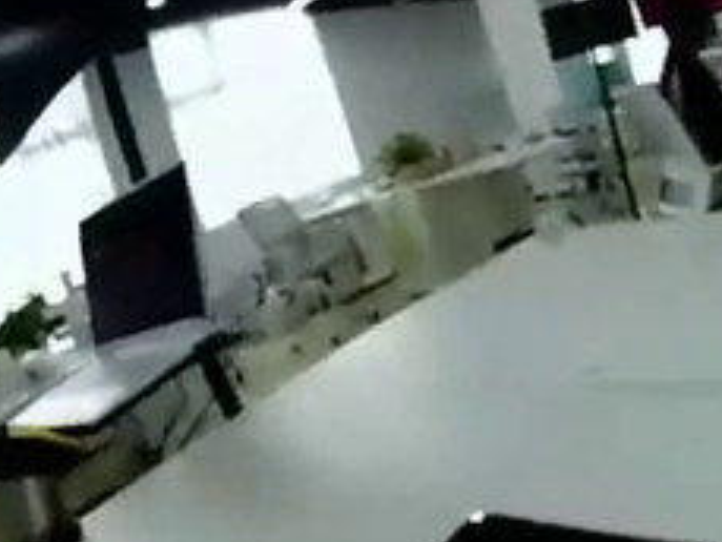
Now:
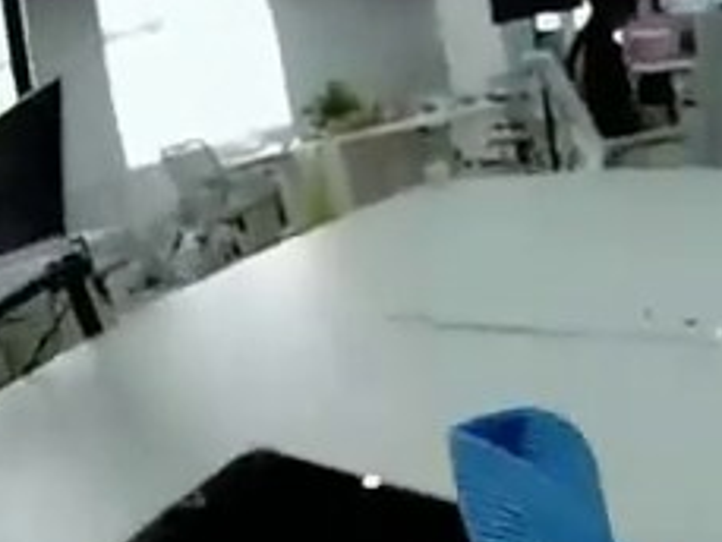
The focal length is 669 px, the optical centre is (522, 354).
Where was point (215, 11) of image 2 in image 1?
[274, 68]
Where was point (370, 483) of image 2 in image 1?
[599, 535]
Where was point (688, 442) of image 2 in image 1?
out of view
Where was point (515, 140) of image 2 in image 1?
[585, 172]
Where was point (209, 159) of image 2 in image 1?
[288, 215]
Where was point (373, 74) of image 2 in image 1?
[437, 118]
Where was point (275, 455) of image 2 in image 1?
[504, 519]
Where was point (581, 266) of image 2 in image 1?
[719, 319]
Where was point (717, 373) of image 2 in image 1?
out of view
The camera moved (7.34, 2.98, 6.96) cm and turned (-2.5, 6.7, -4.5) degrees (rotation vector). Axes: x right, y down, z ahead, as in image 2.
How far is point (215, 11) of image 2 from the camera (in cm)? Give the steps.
In image 1: (274, 68)
Lens distortion: too large to triangulate
Depth ≈ 455.8 cm
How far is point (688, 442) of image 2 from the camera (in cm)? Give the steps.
In image 1: out of view, so can't triangulate
Depth ≈ 33.6 cm
